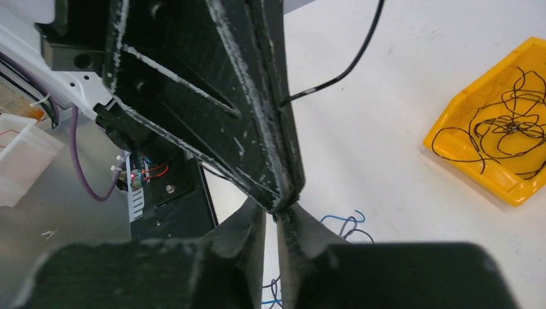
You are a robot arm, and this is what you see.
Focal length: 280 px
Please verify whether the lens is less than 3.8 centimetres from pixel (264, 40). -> nope
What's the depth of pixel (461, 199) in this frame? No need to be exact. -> 34 centimetres
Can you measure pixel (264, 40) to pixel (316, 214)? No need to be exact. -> 31 centimetres
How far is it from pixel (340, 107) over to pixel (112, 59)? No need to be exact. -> 40 centimetres
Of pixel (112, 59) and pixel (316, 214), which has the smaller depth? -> pixel (112, 59)
